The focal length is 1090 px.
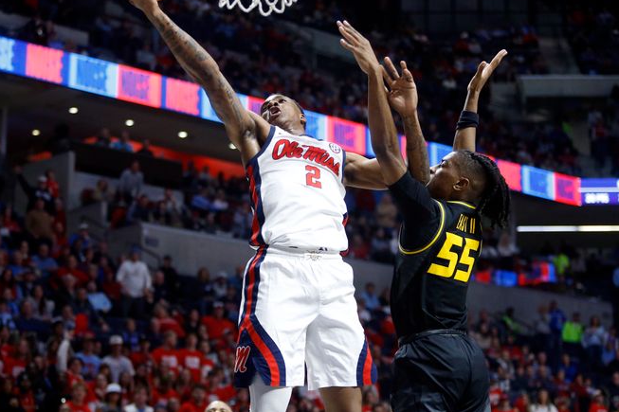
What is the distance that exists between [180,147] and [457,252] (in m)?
18.7

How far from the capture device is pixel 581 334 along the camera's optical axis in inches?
839

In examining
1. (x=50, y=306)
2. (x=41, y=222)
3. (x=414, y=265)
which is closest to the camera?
(x=414, y=265)

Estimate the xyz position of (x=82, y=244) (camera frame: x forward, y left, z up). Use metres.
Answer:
(16.05, 3.33, -0.57)

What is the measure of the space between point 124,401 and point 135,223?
7017 millimetres

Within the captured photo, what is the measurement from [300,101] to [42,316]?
33.3 feet

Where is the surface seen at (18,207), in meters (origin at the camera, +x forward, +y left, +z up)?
(18.89, 5.03, -0.03)

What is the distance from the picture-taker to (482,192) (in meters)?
4.94

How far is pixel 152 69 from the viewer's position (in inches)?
759

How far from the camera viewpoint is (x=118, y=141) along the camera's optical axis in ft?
69.3

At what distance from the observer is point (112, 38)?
2013cm

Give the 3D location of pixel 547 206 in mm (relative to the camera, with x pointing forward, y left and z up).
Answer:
(25678, -5651, -23)

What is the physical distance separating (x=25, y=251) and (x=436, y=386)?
35.2 feet

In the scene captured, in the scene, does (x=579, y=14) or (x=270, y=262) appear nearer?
(x=270, y=262)

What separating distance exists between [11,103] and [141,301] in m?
6.75

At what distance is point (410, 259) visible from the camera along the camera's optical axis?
4.76 meters

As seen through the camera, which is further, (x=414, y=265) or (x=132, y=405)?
(x=132, y=405)

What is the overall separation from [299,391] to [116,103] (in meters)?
8.30

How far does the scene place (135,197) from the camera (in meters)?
19.1

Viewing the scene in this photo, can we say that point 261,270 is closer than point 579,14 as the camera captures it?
Yes

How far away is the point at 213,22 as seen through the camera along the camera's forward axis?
2287cm

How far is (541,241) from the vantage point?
28.0 meters

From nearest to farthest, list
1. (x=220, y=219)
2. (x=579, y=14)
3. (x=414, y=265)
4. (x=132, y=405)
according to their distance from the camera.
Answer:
(x=414, y=265), (x=132, y=405), (x=220, y=219), (x=579, y=14)
